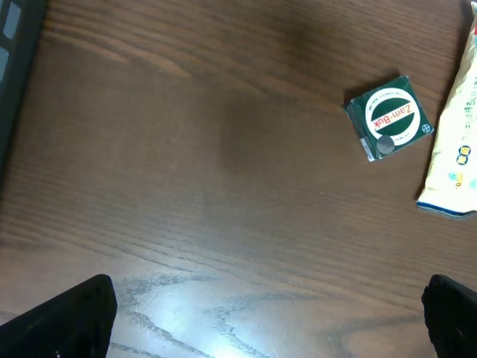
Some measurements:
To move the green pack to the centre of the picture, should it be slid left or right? left
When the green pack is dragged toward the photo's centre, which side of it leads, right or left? left
